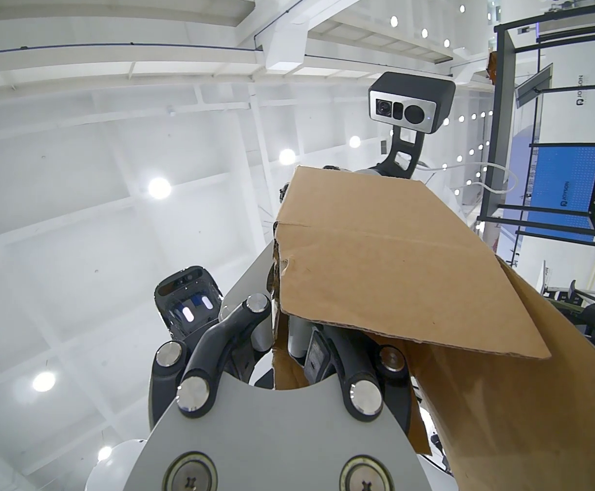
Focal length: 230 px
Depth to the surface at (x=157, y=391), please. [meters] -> The surface at (x=157, y=391) sits about 0.067 meters away.
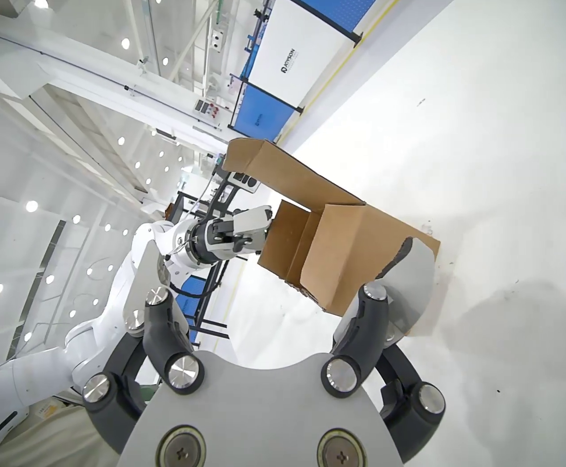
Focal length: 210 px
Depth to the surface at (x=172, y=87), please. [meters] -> The surface at (x=172, y=87) sits about 3.491 meters away.
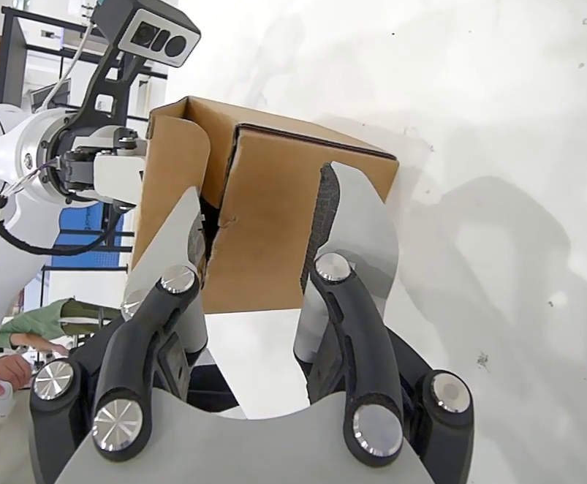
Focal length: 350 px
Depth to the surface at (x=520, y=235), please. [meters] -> The surface at (x=520, y=235) sits about 0.118 meters away.
